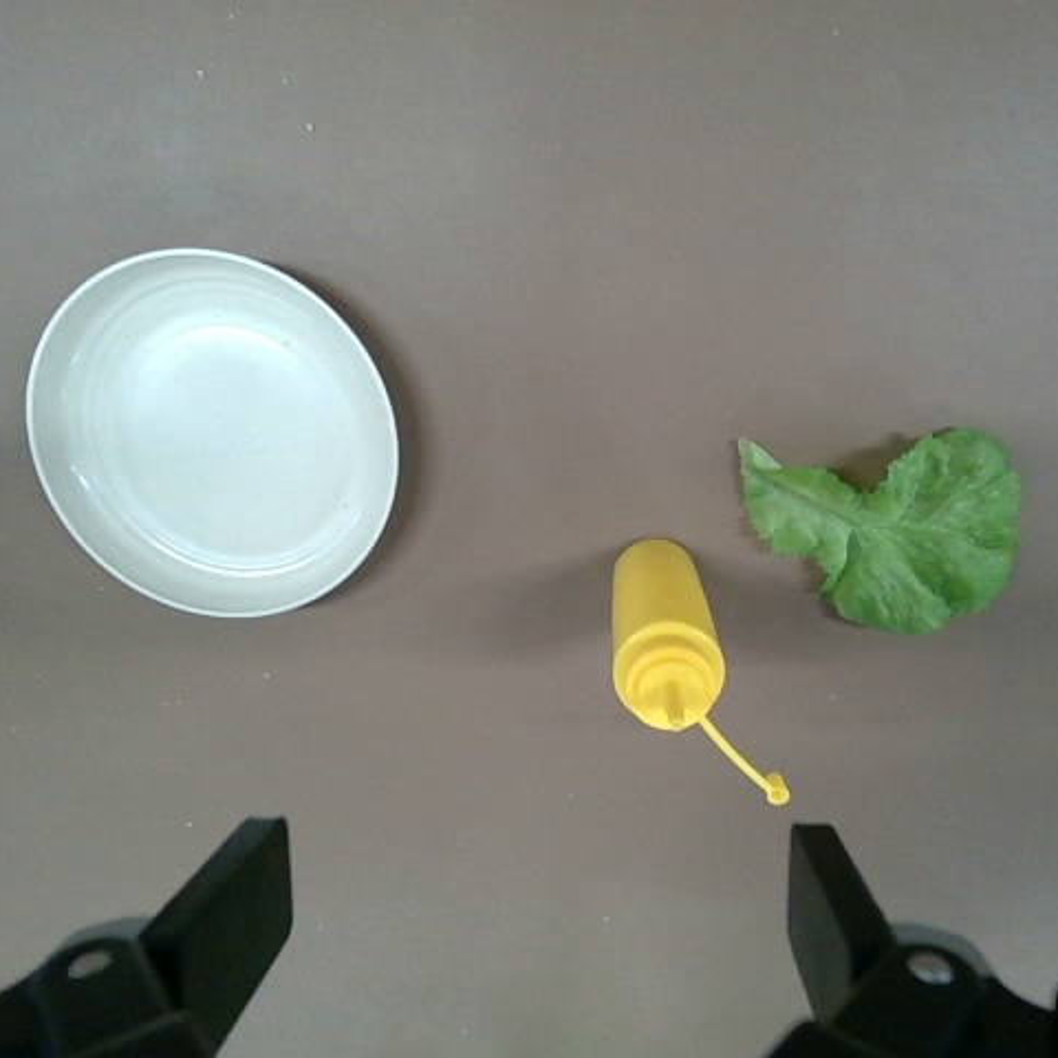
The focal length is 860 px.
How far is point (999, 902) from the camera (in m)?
0.552
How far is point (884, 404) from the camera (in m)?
0.463
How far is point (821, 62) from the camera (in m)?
0.416
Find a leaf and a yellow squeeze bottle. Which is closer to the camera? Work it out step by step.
Leaf: at (913, 552), depth ≈ 47.7 cm
Yellow squeeze bottle: at (668, 660), depth ≈ 35.0 cm
Compare the depths: 35.0 < 47.7
Closer: yellow squeeze bottle
